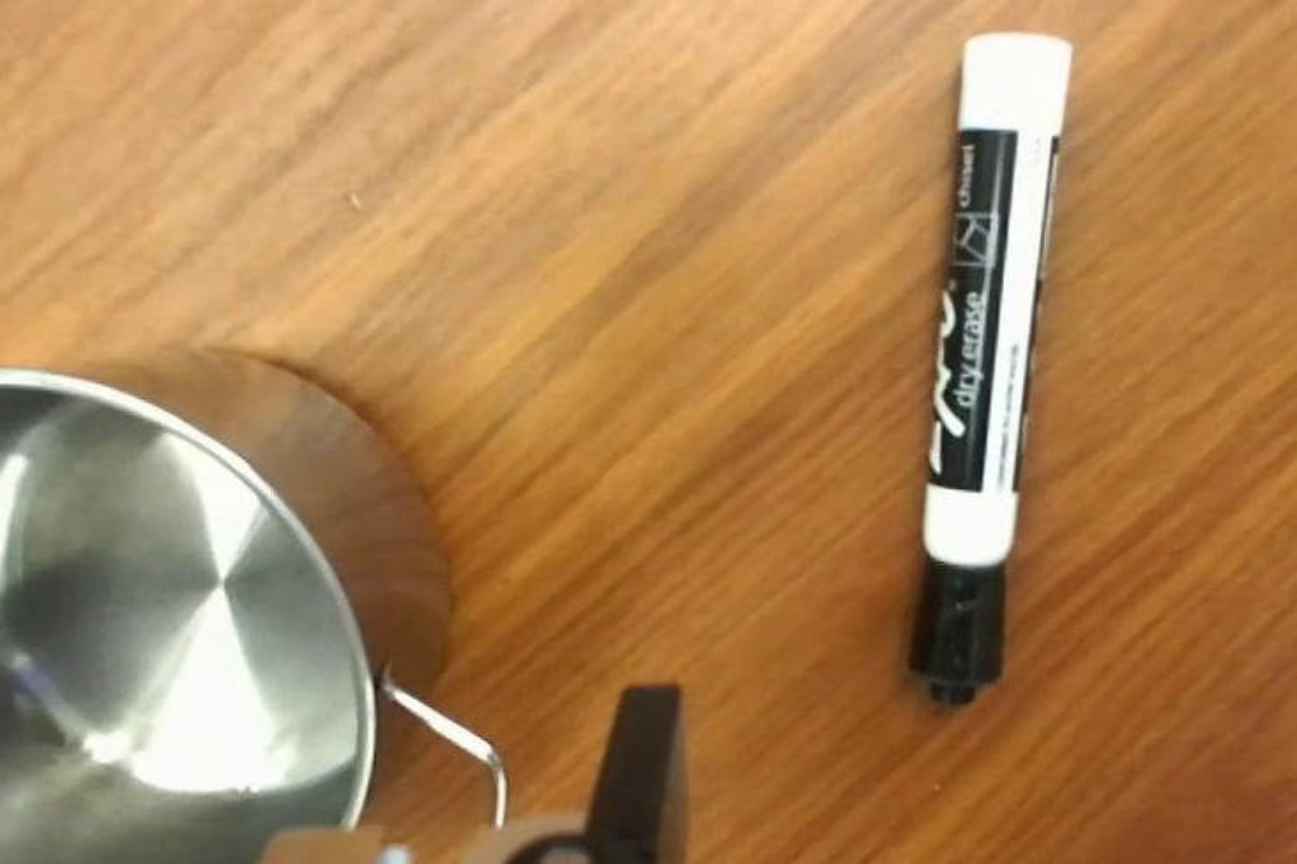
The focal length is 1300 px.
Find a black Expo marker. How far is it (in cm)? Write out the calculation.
Pixel: (1016, 64)
Edge pixels: (955, 703), (1019, 34)
Size in pixels = sqrt((1019 - 955)**2 + (703 - 34)**2) = 672 px
Physical size ~ 12.7 cm
Distance from the camera = focal length * physical size / size in pixels = 1300 * 12.7 / 672 = 24.6 cm
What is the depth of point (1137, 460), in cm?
26.2
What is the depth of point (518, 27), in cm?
23.8
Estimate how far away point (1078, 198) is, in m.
0.25
